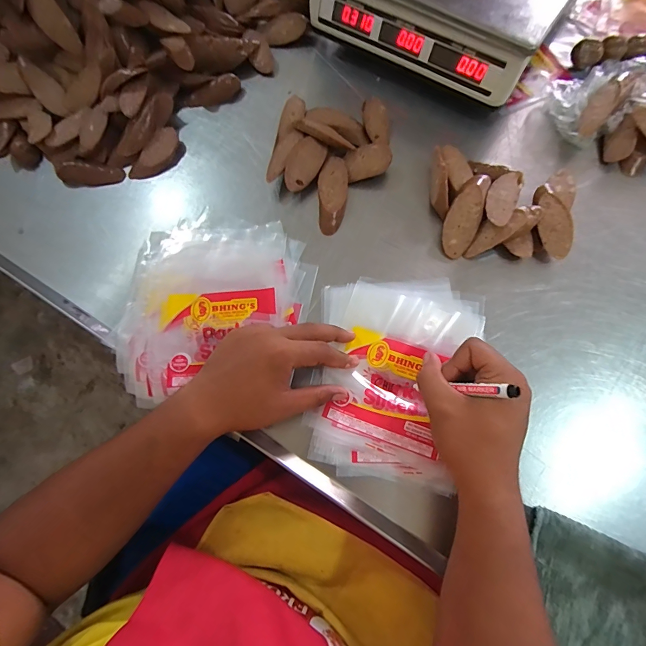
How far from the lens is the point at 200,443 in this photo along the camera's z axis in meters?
0.350

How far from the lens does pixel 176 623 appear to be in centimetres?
27.1

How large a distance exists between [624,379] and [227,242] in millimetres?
488

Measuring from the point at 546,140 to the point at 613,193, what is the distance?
0.117 meters

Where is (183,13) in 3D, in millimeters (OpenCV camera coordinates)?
(-208, -461, 527)

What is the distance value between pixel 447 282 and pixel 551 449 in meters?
0.211

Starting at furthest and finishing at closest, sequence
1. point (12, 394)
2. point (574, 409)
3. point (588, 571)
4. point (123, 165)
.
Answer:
point (12, 394), point (123, 165), point (574, 409), point (588, 571)

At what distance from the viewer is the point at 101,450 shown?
13.56 inches

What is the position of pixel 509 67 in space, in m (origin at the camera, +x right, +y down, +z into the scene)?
(0.231, -0.317, 0.440)

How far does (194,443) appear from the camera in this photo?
0.345 meters

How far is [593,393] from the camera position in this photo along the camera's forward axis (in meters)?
0.387

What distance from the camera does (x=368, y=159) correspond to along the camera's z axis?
18.43 inches

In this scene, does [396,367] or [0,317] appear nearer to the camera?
[396,367]

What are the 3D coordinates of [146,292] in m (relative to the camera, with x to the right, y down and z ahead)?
(-0.215, -0.037, 0.432)

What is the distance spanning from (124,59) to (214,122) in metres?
0.148

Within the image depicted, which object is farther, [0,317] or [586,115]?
[0,317]

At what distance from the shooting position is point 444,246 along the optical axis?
440mm

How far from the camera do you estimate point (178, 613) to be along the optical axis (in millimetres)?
278

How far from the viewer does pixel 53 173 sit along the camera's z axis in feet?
1.682

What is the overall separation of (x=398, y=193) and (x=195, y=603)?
1.591 ft

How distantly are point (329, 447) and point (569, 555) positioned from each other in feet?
0.804

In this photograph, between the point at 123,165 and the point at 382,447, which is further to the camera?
the point at 123,165

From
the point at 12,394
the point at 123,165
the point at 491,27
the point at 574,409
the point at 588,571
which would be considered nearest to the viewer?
the point at 588,571
